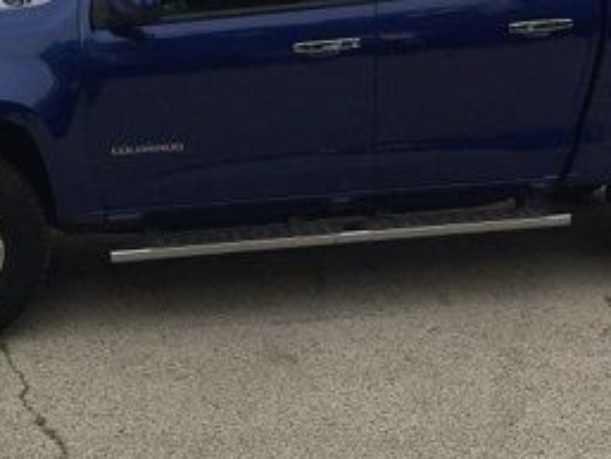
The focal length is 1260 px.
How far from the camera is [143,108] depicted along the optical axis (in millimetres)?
5014

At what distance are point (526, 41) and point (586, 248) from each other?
4.99 feet

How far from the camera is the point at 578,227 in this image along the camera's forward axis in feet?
22.6

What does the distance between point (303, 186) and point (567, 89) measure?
3.99 feet

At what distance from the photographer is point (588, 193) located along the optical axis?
19.4 ft

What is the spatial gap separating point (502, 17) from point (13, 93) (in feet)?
6.73

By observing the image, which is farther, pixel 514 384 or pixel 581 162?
pixel 581 162

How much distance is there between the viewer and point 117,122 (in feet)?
16.4

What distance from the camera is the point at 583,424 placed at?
4376 millimetres

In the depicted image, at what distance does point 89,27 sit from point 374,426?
193 centimetres

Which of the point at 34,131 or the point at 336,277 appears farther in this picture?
the point at 336,277

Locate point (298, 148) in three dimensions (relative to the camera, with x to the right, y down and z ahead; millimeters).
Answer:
(-30, -337, 5220)

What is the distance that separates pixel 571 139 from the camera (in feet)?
18.1

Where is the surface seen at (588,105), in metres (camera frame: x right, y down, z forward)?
(1.22, -0.54, 5.49)

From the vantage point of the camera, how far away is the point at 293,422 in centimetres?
440

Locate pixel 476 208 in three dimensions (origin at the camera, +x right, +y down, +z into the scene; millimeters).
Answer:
(758, -98, 5638)

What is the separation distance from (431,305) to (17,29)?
215 centimetres

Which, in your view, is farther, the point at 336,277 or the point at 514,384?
the point at 336,277

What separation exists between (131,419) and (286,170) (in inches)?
52.6

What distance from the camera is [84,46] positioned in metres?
4.94

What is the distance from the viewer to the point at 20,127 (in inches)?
196
